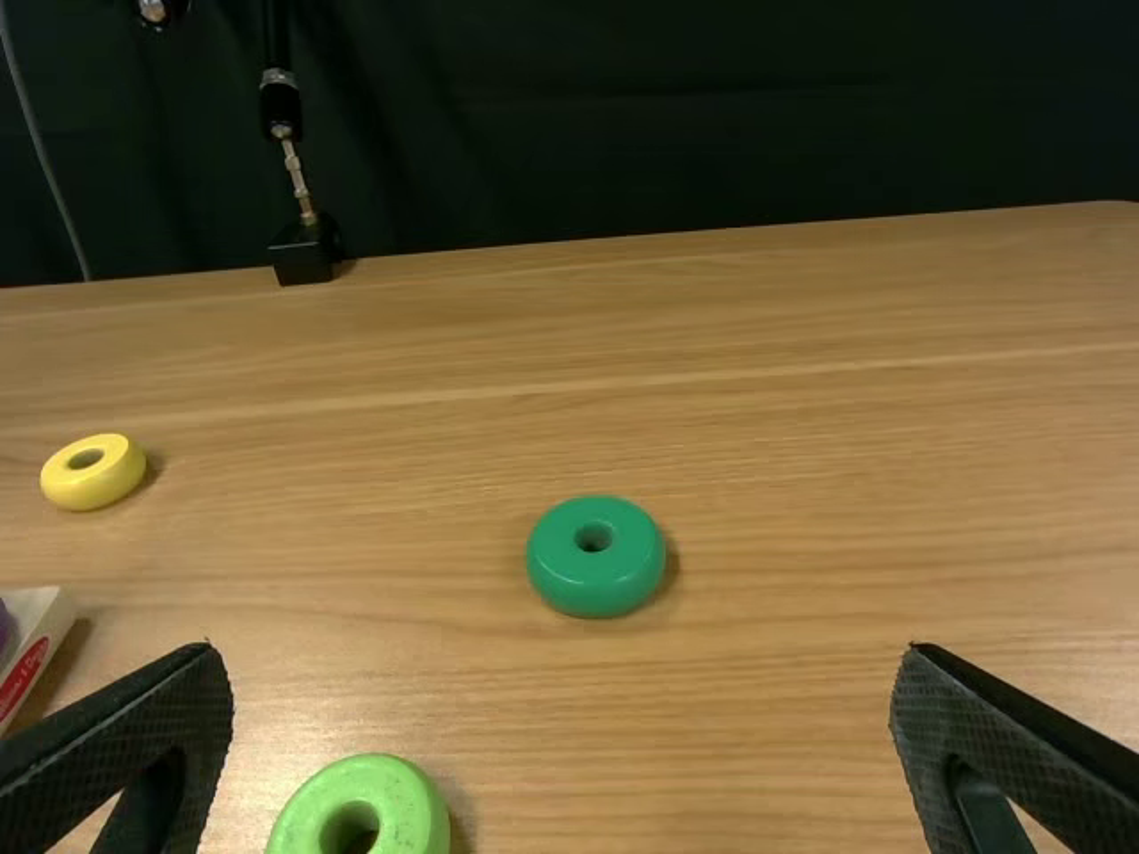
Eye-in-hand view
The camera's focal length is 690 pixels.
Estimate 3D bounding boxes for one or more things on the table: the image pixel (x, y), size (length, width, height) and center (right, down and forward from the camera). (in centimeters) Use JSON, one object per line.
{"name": "dark green ring", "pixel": [588, 555], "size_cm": [5.5, 5.0, 2.1], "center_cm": [1.2, 5.7, 28.7]}

